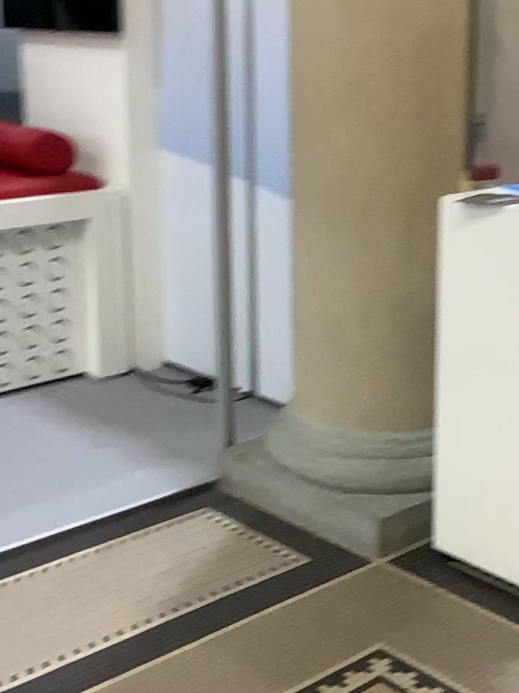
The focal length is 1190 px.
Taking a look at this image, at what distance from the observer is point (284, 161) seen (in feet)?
12.5

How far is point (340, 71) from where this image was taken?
10.4 feet

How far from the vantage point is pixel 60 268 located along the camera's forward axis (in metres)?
4.70

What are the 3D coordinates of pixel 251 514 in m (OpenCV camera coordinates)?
(-0.02, 0.50, 3.58)

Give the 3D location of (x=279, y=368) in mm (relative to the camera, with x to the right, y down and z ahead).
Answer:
(72, 79, 4312)

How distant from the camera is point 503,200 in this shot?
2912mm

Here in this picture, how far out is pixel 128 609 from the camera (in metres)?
3.02

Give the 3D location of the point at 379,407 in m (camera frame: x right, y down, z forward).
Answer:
(0.35, 0.18, 3.42)

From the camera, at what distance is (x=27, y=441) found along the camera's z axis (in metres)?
4.13

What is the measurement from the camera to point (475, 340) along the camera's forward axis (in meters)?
3.01

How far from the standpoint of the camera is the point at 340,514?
3.37m

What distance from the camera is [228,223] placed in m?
4.45
